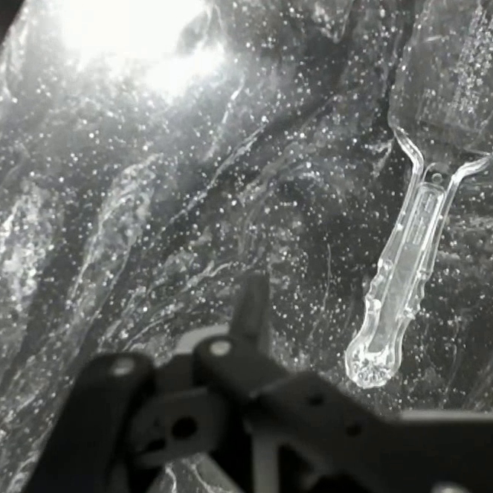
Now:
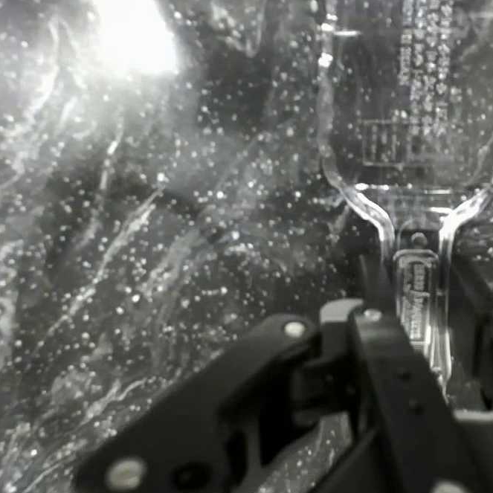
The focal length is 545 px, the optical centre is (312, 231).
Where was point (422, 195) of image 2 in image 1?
[445, 148]
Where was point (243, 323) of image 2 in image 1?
[305, 228]
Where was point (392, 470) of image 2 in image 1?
on the gripper
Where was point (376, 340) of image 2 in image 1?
on the gripper
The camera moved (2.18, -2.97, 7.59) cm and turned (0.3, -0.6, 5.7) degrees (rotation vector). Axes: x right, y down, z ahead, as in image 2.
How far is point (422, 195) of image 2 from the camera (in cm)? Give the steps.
Match in image 1: (445, 148)
Lens distortion: small
Without the rotation = (445, 148) rotated by (-0.3, 0.6, -5.7) degrees = (442, 138)
Shift in y = 138 - 195 = -57 px
Pixels from centre = 138 - 231 = -93 px
Depth = (focal length * move down - pixels from centre * move ahead) / shift = (545 * (-2.97) - (-93) * 7.59) / (-57) = (-1618.65 - (-705.87)) / (-57) = -912.78 / (-57) = 16.0 cm
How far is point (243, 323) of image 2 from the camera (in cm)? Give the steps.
Match in image 1: (305, 228)
Lens distortion: small
Without the rotation = (305, 228) rotated by (-0.3, 0.6, -5.7) degrees = (311, 231)
Shift in y = 231 - 323 = -92 px
Pixels from centre = 231 - 231 = 0 px
Depth = (focal length * move down - pixels from centre * move ahead) / shift = (545 * (-2.97) - 0 * 7.59) / (-92) = (-1618.65 - 0) / (-92) = -1618.65 / (-92) = 17.6 cm
